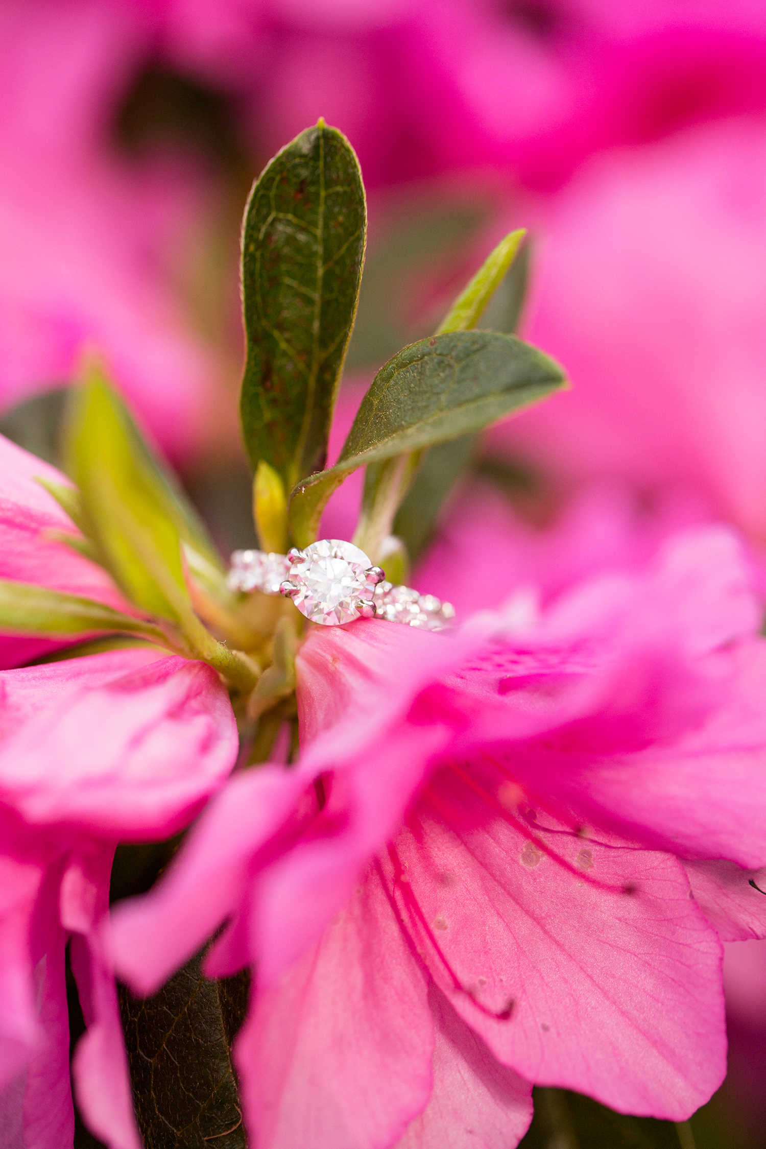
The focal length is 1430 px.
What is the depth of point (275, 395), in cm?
11.8
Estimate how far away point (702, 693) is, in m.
0.094
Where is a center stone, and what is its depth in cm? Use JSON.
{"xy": [331, 581], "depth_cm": 11.1}
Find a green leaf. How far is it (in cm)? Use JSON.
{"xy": [300, 299], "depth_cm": 11.4}
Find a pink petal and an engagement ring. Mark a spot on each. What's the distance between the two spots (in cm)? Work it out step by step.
Pink petal: at (566, 953), depth ≈ 10.4 cm
Engagement ring: at (335, 585), depth ≈ 11.1 cm
Offset across the image ≈ 3.2 cm
Depth offset = 11.1 - 10.4 = 0.7 cm
Total distance = sqrt(offset across the image^2 + depth offset^2) = sqrt(3.2^2 + 0.7^2) = 3.3 cm
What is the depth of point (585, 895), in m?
0.106
